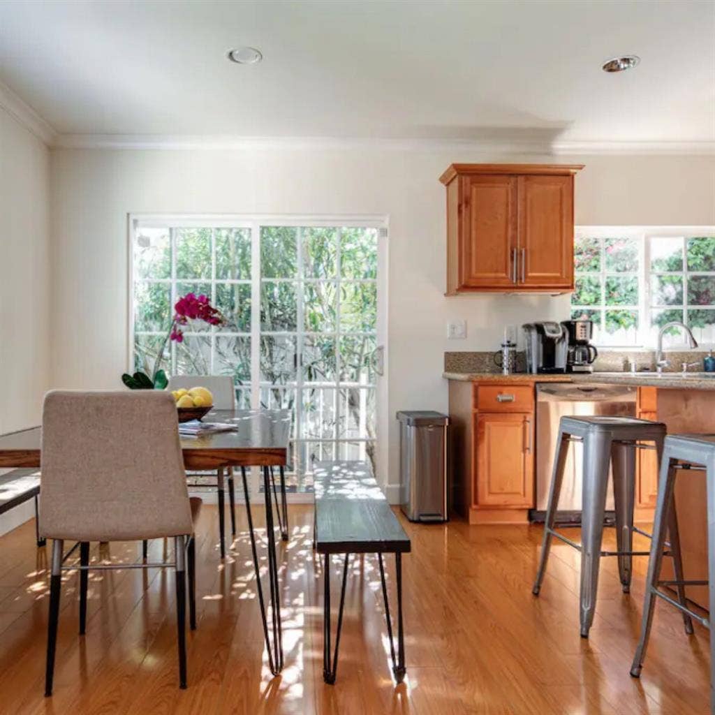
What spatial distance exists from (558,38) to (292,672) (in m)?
2.90

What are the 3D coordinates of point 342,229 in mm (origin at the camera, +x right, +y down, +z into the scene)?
(-104, -888, 4535)

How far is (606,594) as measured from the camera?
9.07 feet

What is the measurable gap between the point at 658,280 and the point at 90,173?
4041 mm

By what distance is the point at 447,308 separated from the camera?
4.50 m

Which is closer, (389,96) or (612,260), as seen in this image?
(389,96)

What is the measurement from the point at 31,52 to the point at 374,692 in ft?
10.6

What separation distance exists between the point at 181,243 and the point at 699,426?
340cm

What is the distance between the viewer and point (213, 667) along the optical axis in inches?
81.8

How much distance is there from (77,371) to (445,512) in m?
2.60

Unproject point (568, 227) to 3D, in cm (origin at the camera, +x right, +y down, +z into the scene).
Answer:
(134, -82, 417)

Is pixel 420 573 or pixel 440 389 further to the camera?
pixel 440 389

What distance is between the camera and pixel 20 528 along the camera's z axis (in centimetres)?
383

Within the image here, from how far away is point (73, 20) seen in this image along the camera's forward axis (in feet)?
9.44

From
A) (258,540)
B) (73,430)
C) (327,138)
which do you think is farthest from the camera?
(327,138)

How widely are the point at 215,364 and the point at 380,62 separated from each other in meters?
2.24

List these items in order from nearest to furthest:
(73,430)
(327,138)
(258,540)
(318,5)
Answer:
1. (73,430)
2. (318,5)
3. (258,540)
4. (327,138)

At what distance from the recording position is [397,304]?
448 centimetres

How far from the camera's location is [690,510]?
8.21 feet

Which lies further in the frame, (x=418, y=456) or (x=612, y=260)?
(x=612, y=260)

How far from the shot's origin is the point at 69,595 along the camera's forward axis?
2748mm

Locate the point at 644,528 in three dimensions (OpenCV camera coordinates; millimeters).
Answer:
(1701, 1013, 3885)

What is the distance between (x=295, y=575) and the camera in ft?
9.70
